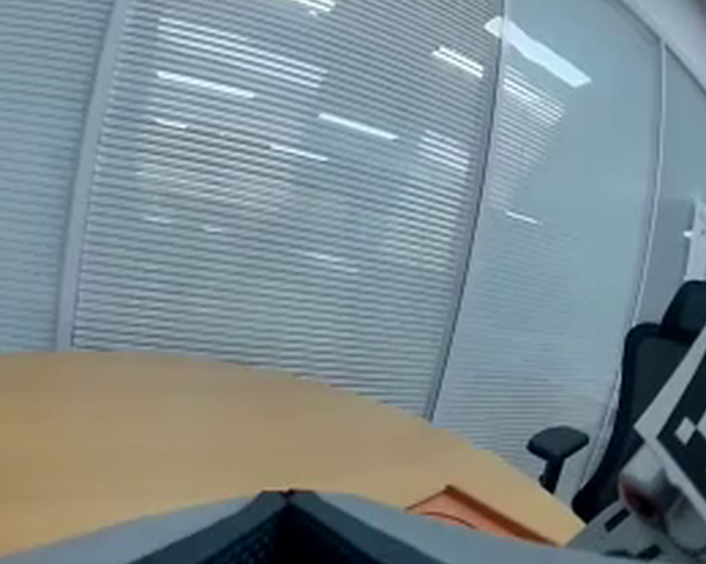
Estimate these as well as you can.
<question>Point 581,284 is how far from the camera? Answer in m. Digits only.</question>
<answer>1.652</answer>
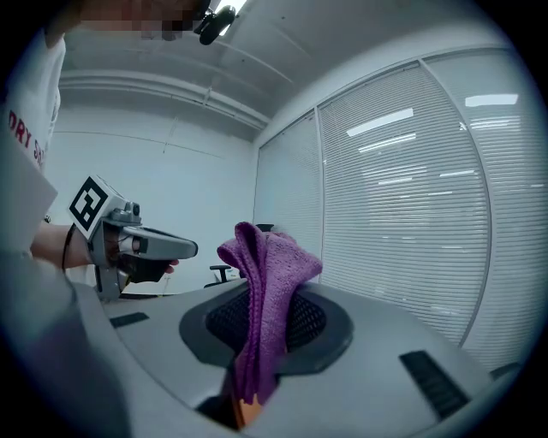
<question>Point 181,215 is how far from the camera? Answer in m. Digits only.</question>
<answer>1.564</answer>
